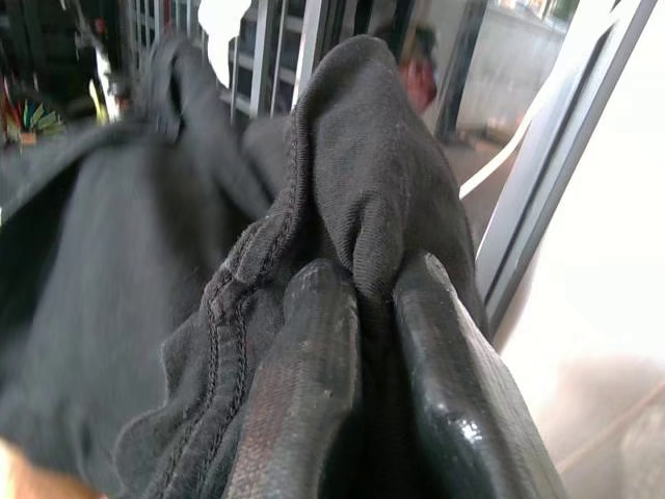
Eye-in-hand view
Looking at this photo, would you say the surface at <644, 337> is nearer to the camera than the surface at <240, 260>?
no
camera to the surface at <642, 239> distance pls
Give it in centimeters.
around 62.0 centimeters
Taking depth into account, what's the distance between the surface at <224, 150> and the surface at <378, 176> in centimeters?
around 9.2 centimeters
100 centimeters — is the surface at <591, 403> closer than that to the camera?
yes
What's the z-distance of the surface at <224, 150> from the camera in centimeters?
around 16.7 centimeters
